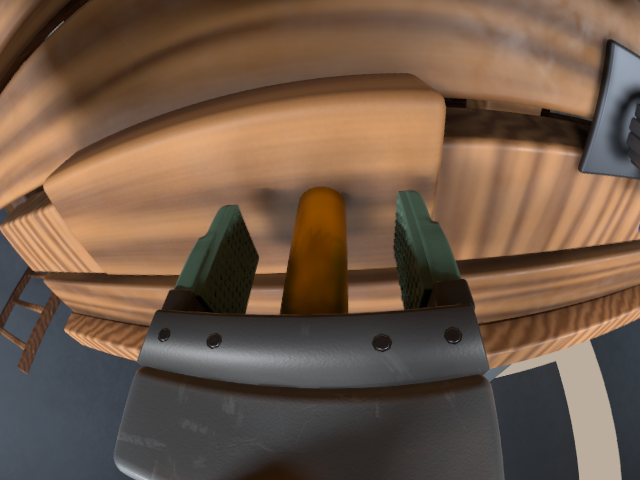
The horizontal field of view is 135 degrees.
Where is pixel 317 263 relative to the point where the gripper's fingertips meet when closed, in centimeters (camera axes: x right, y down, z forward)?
(-0.1, 1.5, -3.0)

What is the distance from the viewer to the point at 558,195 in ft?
0.625

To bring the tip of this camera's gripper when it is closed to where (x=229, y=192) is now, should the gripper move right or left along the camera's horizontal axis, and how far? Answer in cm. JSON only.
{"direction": "left", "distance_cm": 5.0}

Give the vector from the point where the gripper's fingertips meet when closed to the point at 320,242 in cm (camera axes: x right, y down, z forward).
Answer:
(0.0, 0.7, -2.2)

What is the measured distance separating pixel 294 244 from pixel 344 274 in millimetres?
25

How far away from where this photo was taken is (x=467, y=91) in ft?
0.474

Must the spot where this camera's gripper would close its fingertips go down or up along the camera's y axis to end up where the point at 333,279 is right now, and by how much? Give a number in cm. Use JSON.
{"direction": "down", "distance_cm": 2.0}

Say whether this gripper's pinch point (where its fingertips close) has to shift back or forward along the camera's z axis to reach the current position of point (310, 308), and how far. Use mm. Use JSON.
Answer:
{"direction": "back", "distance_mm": 44}

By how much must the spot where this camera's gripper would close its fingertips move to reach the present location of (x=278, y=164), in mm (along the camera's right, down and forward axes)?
(-21, -31, -1)

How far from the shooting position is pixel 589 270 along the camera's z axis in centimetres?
26.7

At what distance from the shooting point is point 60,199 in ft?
0.483

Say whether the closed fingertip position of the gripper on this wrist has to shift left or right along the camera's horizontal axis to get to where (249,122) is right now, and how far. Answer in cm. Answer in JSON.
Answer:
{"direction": "left", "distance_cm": 3.3}

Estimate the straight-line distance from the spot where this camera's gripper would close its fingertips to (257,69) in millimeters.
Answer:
111

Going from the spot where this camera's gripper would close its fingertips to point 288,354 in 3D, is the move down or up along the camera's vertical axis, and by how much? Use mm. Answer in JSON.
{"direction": "down", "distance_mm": 33}

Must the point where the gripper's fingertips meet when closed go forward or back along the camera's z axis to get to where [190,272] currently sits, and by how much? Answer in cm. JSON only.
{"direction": "back", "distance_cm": 3.8}

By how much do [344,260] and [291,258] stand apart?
0.022 m

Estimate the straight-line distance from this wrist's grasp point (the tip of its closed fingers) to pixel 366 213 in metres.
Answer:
0.032

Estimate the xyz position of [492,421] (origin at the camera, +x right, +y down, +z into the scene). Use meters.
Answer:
(0.037, 0.038, 0.040)

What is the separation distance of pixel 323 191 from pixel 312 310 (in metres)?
0.068

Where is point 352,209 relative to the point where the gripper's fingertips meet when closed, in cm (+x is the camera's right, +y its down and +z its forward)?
(1.8, -1.1, 1.6)
